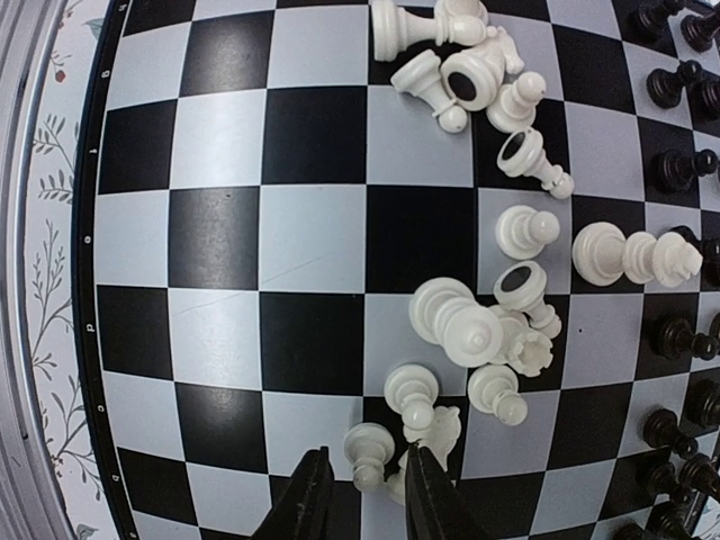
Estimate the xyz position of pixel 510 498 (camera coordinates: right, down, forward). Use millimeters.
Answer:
(52, 82, 111)

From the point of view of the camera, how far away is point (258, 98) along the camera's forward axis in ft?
0.356

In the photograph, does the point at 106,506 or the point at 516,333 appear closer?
the point at 516,333

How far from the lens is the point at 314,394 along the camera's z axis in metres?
0.112

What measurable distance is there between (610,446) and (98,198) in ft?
0.669

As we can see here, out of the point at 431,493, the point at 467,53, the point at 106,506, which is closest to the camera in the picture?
the point at 431,493

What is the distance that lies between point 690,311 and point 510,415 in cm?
9.0

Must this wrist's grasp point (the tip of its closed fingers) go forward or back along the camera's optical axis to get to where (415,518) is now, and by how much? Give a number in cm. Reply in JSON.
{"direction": "back", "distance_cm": 2.9}

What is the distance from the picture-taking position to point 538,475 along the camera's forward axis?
111 millimetres

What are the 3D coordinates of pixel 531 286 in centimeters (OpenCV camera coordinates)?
(4.4, 0.5, 9.4)

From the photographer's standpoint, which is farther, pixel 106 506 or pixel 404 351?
pixel 106 506

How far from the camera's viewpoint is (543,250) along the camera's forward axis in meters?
0.108

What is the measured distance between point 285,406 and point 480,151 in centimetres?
9.8

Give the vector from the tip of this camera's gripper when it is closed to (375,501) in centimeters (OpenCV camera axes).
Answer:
(0.3, 2.6, 1.9)

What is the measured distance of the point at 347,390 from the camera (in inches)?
4.38

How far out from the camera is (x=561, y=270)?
10.8cm

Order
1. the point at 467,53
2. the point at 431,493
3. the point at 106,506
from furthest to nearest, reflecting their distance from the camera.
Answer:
the point at 106,506 → the point at 467,53 → the point at 431,493

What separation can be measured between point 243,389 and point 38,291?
114mm

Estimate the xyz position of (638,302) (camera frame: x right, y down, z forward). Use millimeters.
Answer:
(94, 12, 107)

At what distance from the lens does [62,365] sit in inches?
5.20

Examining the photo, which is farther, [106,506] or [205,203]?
[106,506]

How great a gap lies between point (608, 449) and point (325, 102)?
0.505 feet

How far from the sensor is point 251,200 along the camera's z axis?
110mm

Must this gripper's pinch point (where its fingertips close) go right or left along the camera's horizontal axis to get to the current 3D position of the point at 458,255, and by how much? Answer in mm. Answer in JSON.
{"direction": "right", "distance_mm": 27}

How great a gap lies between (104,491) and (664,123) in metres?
0.266

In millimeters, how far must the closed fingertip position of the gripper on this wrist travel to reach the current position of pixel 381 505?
34

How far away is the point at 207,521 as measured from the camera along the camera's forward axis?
11.6 centimetres
